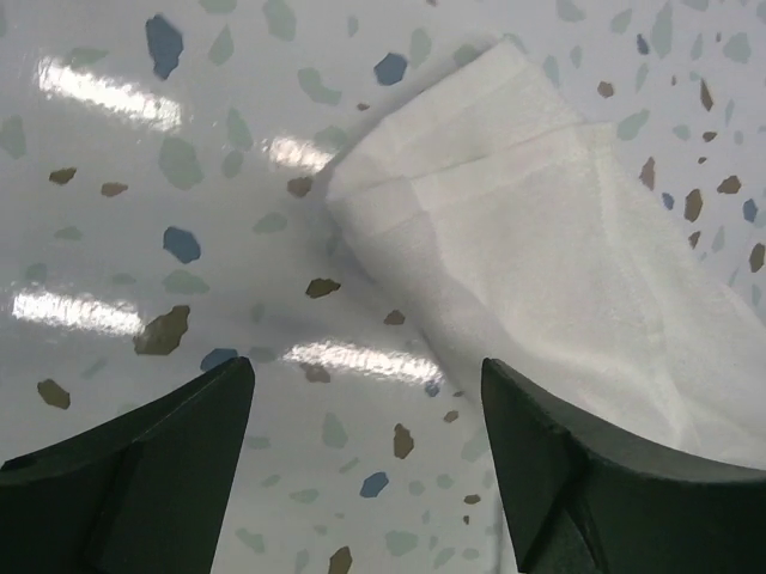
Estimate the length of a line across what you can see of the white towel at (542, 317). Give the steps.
Actual size: about 14.9 cm
Edge pixels: (456, 382), (671, 221)
Size in pixels = sqrt((671 - 456)^2 + (382 - 221)^2) = 269 px
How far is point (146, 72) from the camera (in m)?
0.170
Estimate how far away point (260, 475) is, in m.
0.212
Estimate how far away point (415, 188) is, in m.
0.205
